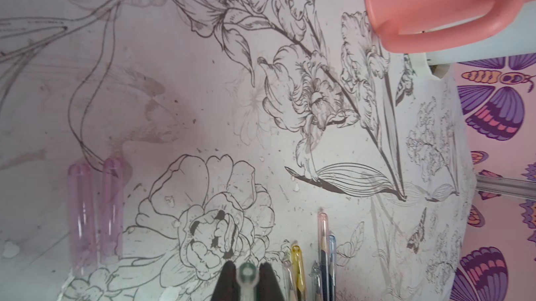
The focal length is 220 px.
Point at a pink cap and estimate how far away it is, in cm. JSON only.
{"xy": [79, 172], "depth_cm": 10.2}
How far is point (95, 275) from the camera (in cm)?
11.2
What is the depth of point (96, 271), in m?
0.112
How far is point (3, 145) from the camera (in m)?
0.089
